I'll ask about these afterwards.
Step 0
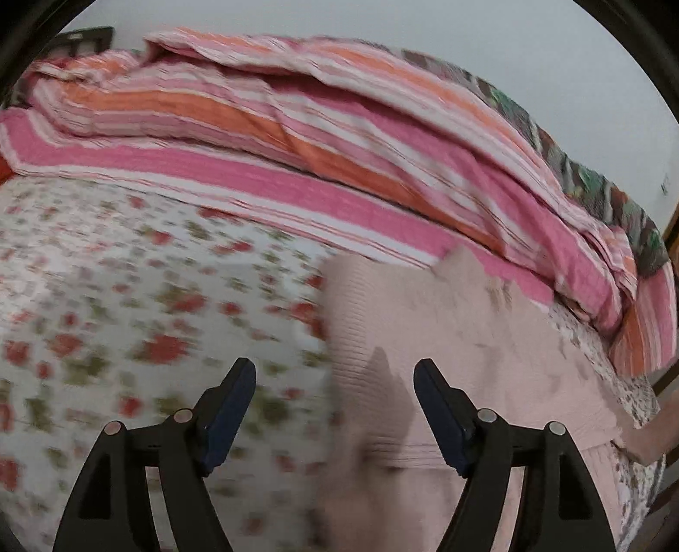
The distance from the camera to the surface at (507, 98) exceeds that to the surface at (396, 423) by 235 millimetres.
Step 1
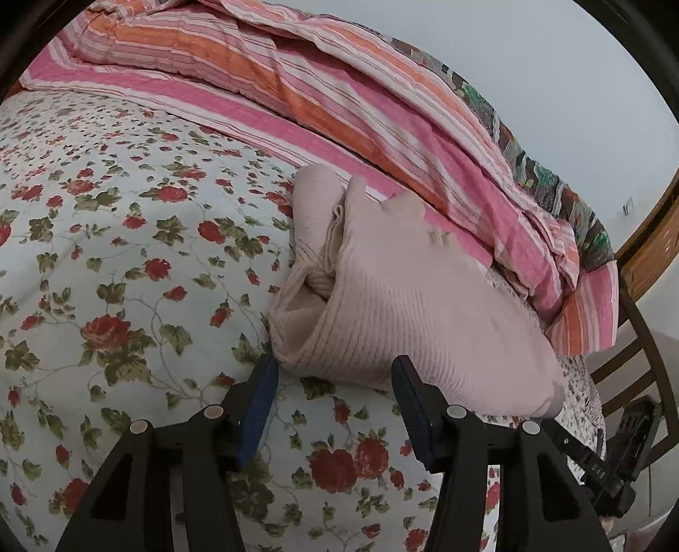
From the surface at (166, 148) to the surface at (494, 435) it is 289 millimetres.
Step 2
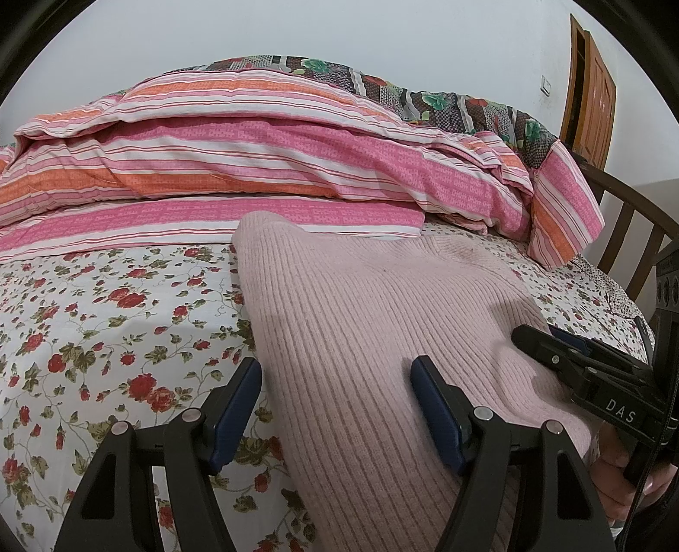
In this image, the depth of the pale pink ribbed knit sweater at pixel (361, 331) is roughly 128 millimetres.
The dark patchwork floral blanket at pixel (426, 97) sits 491 millimetres from the camera.
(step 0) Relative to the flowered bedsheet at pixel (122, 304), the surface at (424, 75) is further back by 145 millimetres.
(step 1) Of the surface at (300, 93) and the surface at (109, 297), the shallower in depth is the surface at (109, 297).
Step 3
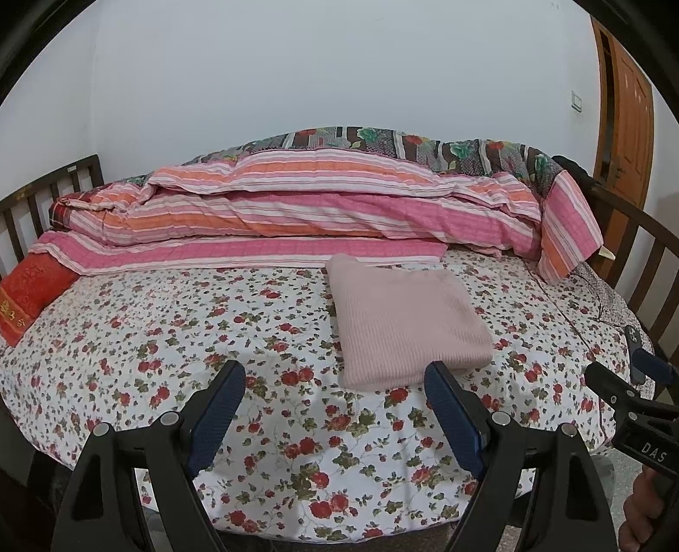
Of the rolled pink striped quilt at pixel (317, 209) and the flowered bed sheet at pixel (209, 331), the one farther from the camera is the rolled pink striped quilt.
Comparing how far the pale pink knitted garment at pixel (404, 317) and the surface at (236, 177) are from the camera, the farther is the surface at (236, 177).
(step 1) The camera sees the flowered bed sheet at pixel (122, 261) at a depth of 100 millimetres.
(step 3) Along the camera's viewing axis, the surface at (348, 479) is 212 millimetres out.
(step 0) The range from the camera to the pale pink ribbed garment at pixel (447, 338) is 197 millimetres.
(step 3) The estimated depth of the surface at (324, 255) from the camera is 577 millimetres.
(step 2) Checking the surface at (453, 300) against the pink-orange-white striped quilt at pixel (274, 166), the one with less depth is the surface at (453, 300).
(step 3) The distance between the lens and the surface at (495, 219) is 588 millimetres.
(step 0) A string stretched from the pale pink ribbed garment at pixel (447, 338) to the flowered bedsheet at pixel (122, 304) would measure 237 millimetres.
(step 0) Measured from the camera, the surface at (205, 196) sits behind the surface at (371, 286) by 54 millimetres.
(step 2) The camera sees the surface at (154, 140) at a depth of 255 millimetres.
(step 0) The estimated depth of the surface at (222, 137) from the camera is 279 millimetres.
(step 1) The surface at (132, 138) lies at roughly 163 millimetres from the camera.
